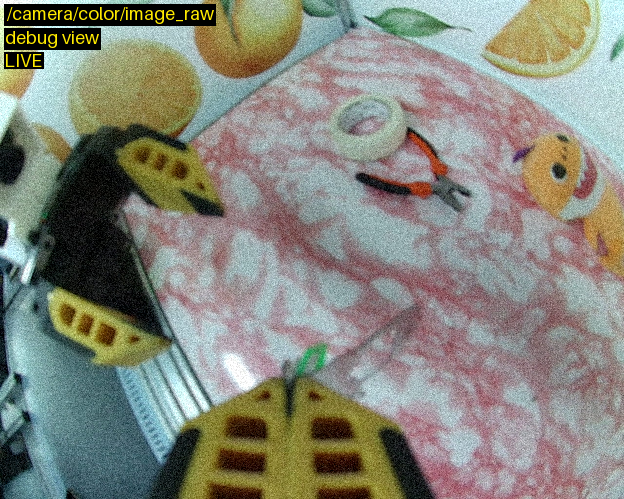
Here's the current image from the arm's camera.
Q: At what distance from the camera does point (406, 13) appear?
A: Maybe 21.6 inches.
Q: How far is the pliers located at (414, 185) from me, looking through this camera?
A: I'd estimate 15.6 inches.
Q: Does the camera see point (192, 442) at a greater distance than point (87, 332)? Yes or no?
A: No.
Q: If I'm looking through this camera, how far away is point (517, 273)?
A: 12.4 inches, roughly.
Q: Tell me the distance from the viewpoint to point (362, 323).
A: It's roughly 14.1 inches from the lens.
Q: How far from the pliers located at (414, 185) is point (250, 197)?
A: My estimate is 9.6 inches.
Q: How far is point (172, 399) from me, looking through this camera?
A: I'd say 15.3 inches.
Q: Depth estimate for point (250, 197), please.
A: That's 19.7 inches.
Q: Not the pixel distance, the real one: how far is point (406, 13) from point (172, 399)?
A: Around 33.2 inches, point to point.
